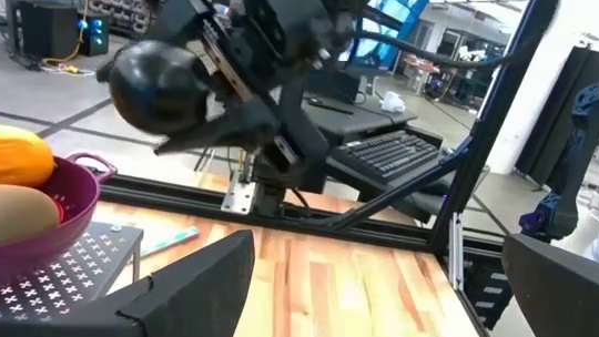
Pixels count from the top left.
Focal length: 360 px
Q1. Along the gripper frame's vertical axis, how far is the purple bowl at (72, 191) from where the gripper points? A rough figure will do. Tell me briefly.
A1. It's 2 inches down in the gripper's frame.

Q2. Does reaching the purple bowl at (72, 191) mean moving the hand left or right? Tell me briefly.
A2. Confirmed: left.

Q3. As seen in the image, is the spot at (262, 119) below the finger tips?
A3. No.

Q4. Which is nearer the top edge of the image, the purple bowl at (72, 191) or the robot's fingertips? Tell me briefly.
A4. The purple bowl at (72, 191) is nearer the top of the image than the robot's fingertips.

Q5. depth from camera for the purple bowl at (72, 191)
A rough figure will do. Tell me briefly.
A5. Close to 12 inches.

